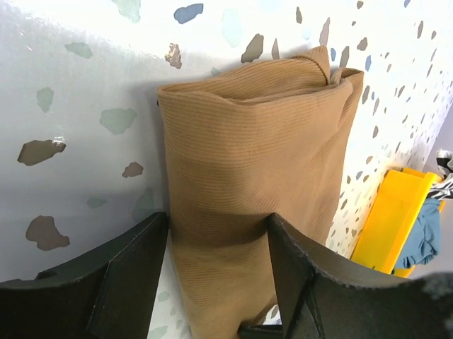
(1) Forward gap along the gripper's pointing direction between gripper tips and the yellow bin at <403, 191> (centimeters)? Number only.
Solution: 17.0
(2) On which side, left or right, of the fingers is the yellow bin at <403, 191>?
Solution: right
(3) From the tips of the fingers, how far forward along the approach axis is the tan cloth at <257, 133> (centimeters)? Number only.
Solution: 0.9
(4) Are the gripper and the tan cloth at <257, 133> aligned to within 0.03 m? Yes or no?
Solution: No
